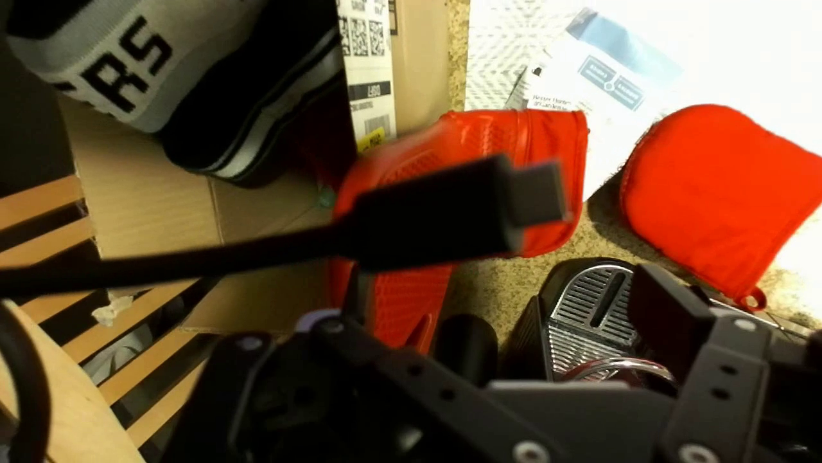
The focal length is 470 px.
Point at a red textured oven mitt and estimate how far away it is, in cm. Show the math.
Position in the image: (720, 193)
Edge pixels: (679, 264), (757, 125)
Apparent span = √((757 - 679)² + (264 - 125)²) = 159 px
Actual span ≈ 13.5 cm
Distance = focal length · actual span / apparent span = 470 · 13.5 / 159 = 39.9 cm
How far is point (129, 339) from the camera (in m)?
0.636
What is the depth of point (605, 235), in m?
0.502
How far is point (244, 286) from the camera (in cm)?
35.3
